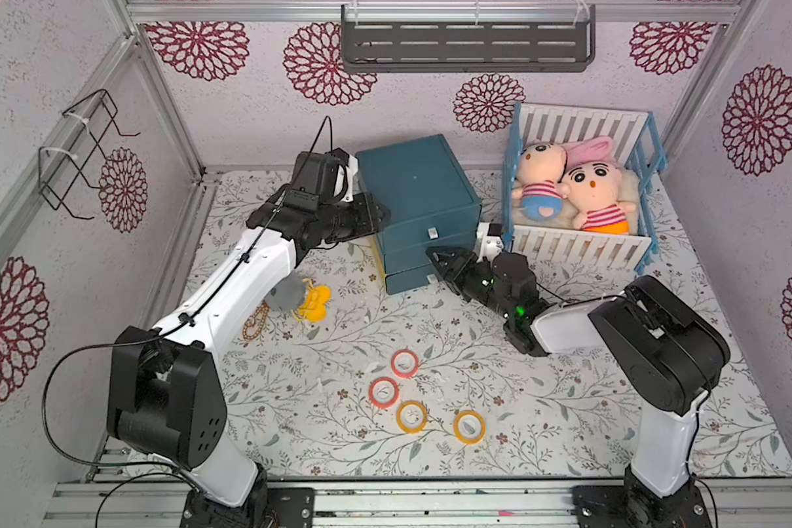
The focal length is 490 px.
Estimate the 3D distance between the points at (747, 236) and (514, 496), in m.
0.678
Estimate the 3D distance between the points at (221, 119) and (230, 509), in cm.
83.3
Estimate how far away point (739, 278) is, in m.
0.994
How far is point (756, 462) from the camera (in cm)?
80.8
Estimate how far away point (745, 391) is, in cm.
88.5
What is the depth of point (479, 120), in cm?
119.1
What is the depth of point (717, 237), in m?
1.075
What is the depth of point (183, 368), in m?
0.435
